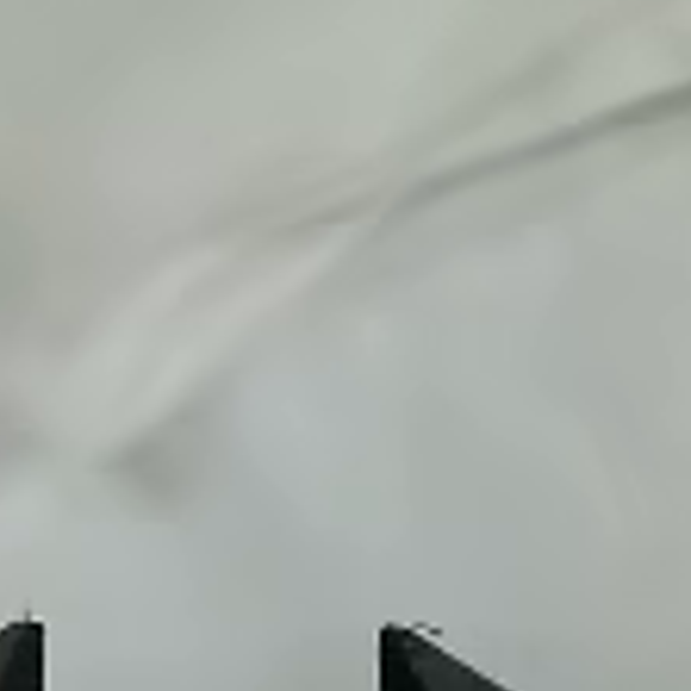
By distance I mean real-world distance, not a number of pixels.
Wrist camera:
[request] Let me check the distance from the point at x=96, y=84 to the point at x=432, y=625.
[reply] 5.5in.
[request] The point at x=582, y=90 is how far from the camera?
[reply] 11.1in.
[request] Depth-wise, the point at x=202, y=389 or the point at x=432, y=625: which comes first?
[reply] The point at x=202, y=389.
